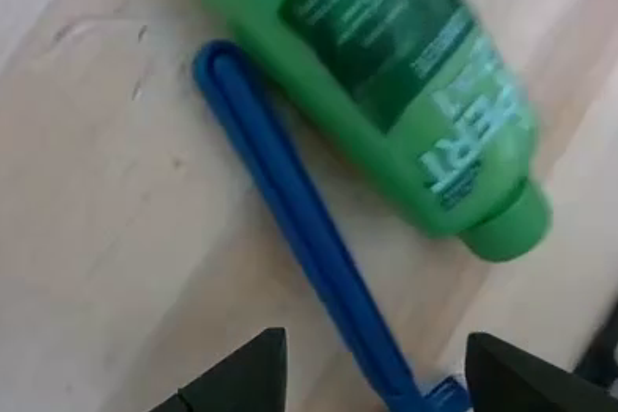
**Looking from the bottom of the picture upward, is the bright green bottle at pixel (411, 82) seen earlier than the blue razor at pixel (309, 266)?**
no

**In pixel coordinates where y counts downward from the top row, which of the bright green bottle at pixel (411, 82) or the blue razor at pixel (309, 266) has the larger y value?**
the blue razor

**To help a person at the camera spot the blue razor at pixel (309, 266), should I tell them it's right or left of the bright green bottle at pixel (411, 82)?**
left

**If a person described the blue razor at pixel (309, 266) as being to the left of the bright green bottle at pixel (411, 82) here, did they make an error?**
no

